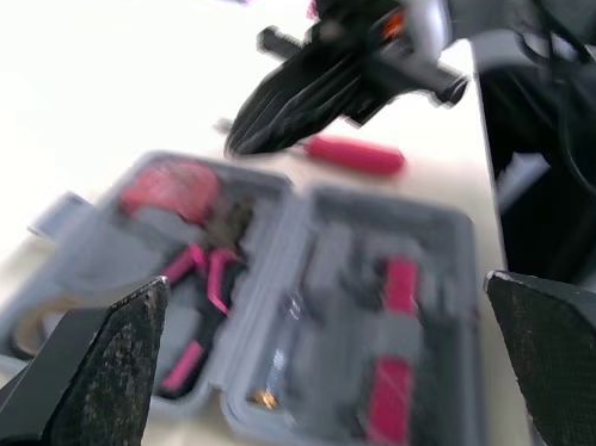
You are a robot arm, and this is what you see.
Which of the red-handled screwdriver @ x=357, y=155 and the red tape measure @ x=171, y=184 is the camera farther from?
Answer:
red-handled screwdriver
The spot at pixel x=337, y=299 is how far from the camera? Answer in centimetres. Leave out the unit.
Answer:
26.5
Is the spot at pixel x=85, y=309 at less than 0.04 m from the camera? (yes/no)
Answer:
no
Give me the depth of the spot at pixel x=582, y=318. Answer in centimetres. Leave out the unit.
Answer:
7.0
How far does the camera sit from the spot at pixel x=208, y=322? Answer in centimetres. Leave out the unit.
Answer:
24.1
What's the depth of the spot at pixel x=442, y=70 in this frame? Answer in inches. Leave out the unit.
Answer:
8.2
